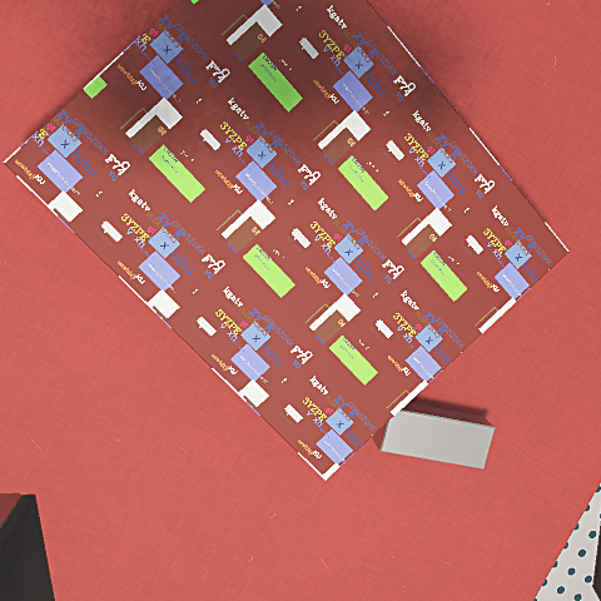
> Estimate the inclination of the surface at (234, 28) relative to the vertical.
roughly 90°
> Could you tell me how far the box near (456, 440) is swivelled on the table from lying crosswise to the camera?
roughly 13°
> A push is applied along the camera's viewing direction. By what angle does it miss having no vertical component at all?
roughly 78°
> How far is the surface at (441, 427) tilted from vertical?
roughly 90°
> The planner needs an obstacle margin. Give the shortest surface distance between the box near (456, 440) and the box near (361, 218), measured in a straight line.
roughly 0.6 centimetres
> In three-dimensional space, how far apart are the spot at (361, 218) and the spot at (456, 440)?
roughly 14.5 centimetres
